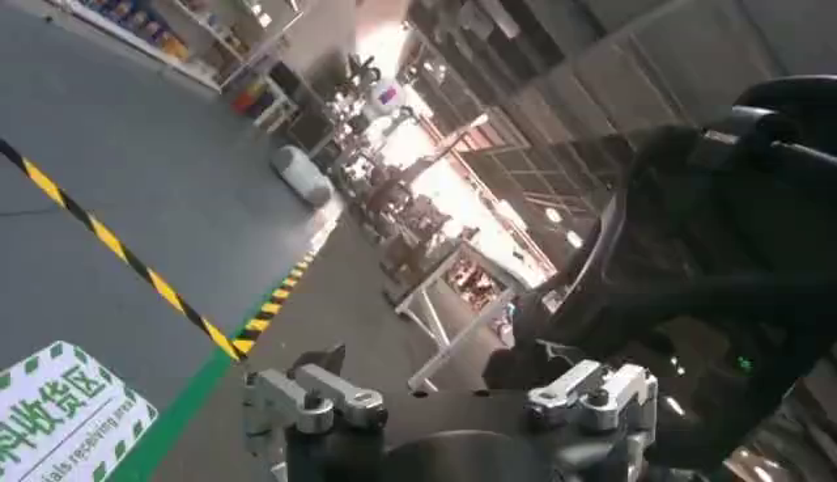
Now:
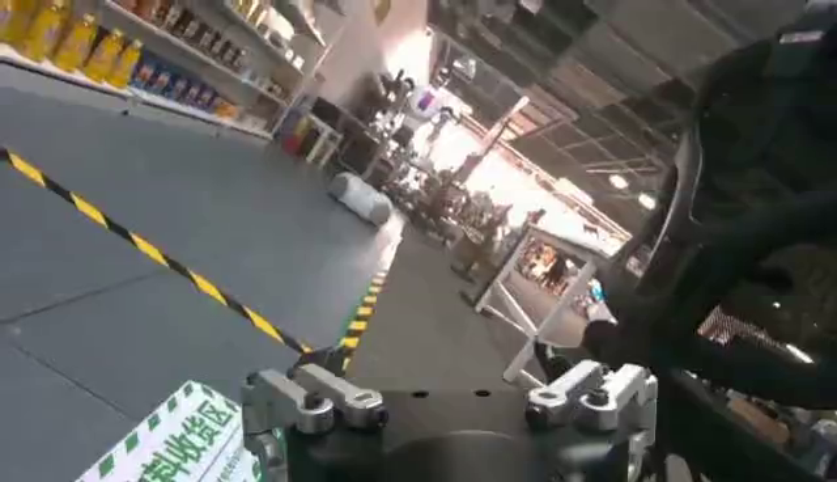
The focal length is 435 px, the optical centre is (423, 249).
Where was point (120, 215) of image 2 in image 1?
[16, 137]
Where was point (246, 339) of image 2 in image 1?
[139, 304]
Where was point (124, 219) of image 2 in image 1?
[22, 141]
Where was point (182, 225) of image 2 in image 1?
[93, 164]
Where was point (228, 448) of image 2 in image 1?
[91, 422]
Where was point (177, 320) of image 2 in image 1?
[62, 269]
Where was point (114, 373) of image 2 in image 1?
out of view
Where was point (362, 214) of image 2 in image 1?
[301, 192]
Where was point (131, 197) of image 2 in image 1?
[36, 119]
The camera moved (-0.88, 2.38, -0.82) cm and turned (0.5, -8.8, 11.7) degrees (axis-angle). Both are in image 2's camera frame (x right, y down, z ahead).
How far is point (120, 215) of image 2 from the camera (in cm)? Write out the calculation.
In image 1: (16, 137)
Lens distortion: small
Without the rotation = (16, 137) rotated by (-0.5, 8.8, -11.7) degrees = (115, 222)
Shift in y = 222 - 215 = 7 px, too small to triangulate
Depth ≈ 129.0 cm
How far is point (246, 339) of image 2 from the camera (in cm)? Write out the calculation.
In image 1: (139, 304)
Lens distortion: small
Without the rotation = (139, 304) rotated by (-0.5, 8.8, -11.7) degrees = (241, 349)
Shift in y = 349 - 339 = 10 px
Pixels from centre = 349 - 249 = 100 px
Depth = (focal length · move down - pixels from centre · move ahead) / shift = (435 · 2.38 - 100 · (-0.82)) / 10 = (1035.3 - (-82)) / 10 = 1117.3 / 10 = 111.7 cm
